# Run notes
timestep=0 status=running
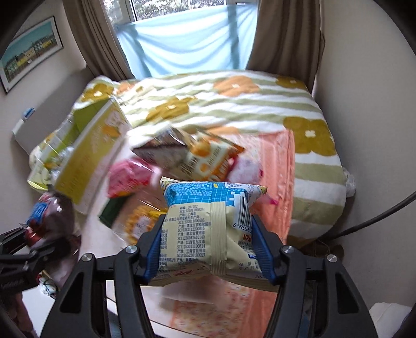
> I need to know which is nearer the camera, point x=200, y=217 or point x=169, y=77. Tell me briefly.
Point x=200, y=217 is closer.
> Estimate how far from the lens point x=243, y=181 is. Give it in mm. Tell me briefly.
The depth is 234 mm.
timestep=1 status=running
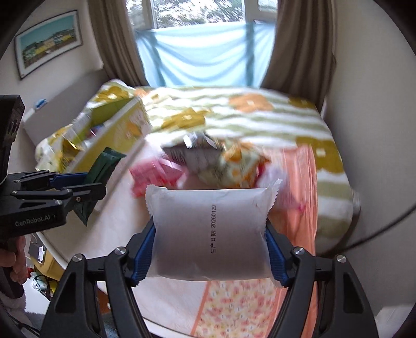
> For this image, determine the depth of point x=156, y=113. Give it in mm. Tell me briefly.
Approximately 936 mm.
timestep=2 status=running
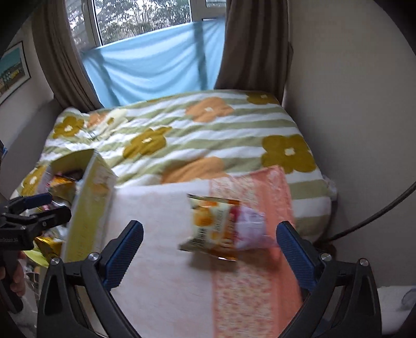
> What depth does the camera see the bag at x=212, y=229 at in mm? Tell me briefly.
Depth: 267 mm.
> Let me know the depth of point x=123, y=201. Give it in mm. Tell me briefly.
369 mm from the camera.
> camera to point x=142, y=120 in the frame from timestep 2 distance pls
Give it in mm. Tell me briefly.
About 925 mm.
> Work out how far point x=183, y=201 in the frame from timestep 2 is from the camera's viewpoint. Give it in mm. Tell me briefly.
Its depth is about 357 mm.
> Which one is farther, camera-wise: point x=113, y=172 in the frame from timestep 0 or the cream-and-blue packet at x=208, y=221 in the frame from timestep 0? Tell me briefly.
Point x=113, y=172 in the frame from timestep 0 lies farther out.
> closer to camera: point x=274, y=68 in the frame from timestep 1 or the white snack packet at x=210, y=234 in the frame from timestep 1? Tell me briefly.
The white snack packet at x=210, y=234 in the frame from timestep 1 sits closer.
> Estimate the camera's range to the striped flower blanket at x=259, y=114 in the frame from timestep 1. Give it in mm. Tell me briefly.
It's 812 mm away.
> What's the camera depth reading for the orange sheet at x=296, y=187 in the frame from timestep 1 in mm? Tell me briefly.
It's roughly 280 mm from the lens.
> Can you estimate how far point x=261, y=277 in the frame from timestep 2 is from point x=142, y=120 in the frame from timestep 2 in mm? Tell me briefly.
Around 1022 mm.
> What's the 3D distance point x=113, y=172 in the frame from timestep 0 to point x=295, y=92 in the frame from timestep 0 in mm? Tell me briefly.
About 976 mm apart.
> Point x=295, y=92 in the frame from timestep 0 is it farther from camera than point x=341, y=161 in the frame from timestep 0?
Yes
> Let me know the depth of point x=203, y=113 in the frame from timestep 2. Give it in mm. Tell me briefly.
Roughly 881 mm.
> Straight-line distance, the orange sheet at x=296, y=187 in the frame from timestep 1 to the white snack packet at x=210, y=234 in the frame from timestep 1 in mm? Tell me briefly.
Estimated: 252 mm.
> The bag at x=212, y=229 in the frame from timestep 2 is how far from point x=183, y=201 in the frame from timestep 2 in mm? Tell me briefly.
Estimated: 116 mm.
